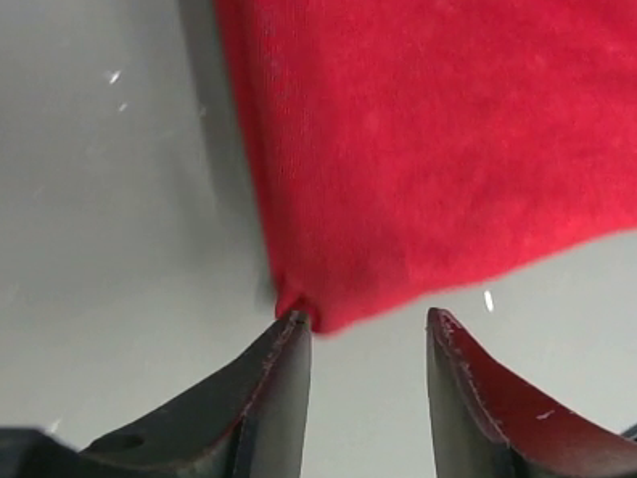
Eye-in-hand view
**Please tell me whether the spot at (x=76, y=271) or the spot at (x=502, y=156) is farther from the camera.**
the spot at (x=502, y=156)

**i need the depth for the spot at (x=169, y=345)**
170 mm

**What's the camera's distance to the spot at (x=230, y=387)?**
96 mm

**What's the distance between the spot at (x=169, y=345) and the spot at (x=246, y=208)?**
43 mm

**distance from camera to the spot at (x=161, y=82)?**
141 mm

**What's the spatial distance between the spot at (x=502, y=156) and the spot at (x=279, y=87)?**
74 mm

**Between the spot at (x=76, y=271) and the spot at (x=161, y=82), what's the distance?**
48 mm

